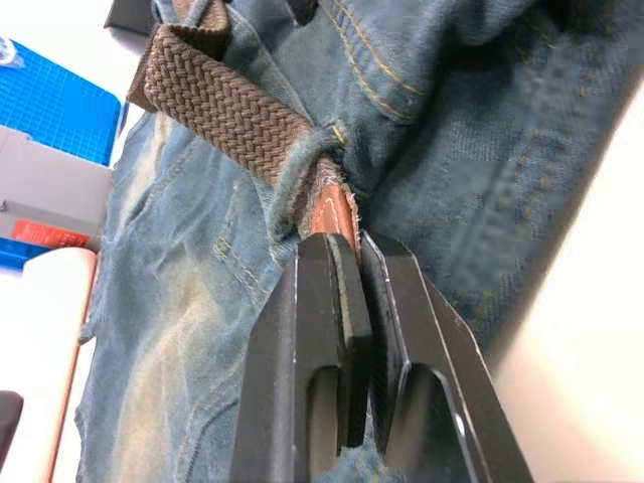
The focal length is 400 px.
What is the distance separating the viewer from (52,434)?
1.240 feet

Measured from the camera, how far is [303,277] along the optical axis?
6.8 cm

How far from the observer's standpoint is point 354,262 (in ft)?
0.25

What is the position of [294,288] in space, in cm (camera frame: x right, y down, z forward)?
(-0.5, 0.8, 6.6)

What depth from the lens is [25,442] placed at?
38.4cm

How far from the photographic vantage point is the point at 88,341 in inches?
15.40

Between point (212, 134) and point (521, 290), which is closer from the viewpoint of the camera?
point (521, 290)

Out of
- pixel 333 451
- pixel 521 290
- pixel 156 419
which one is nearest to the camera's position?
pixel 333 451

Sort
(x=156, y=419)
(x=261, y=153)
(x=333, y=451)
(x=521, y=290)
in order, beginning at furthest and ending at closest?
(x=156, y=419)
(x=261, y=153)
(x=521, y=290)
(x=333, y=451)

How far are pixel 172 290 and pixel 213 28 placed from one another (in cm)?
13.3

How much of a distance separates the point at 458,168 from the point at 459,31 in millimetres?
31

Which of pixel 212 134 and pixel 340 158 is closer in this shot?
pixel 340 158

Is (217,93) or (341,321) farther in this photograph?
(217,93)

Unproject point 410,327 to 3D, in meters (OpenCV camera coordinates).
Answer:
(0.014, 0.013, 0.061)

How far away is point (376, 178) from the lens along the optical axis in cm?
11.1

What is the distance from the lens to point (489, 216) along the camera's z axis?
9.2cm

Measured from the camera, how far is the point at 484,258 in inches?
3.61

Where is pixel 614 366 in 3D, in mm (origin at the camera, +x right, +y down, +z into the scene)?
(57, 24, 76)

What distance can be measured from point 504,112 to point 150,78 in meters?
0.12

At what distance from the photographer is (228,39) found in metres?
0.17

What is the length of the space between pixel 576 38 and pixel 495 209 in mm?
40
